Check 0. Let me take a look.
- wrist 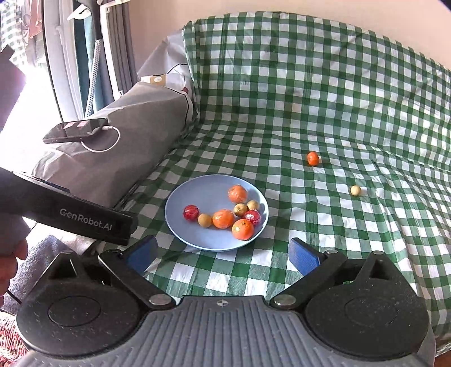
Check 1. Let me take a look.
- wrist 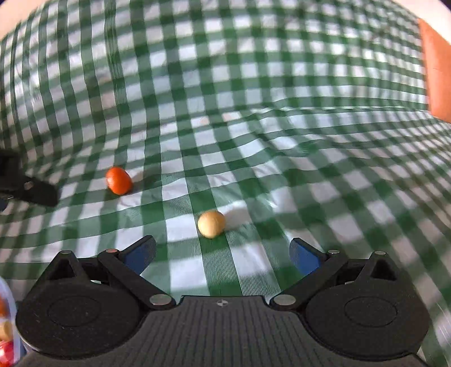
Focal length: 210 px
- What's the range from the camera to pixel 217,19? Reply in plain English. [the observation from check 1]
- 32.5 centimeters or so.
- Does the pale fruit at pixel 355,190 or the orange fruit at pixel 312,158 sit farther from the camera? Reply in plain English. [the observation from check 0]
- The orange fruit sits farther back.
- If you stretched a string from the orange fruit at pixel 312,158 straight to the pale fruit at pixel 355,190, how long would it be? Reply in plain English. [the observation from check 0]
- Around 14.2 centimeters.
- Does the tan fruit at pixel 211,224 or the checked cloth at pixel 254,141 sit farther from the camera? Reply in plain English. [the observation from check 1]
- The checked cloth is the more distant one.
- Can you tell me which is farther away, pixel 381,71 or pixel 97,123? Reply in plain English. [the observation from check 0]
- Pixel 381,71 sits farther back.
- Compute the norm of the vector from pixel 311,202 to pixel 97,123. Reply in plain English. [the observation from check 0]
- I'd say 48.2 centimeters.
